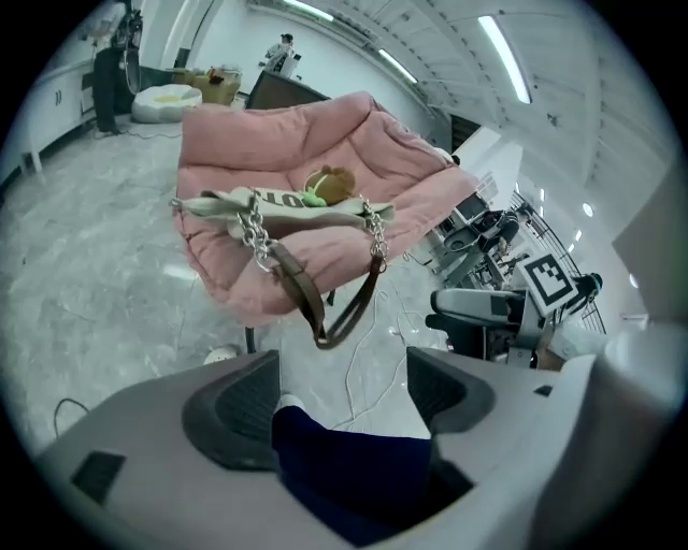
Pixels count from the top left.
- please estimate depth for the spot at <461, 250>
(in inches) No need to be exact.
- around 74 in
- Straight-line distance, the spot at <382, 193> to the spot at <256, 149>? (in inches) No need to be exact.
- around 17 in
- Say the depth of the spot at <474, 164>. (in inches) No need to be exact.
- around 84 in
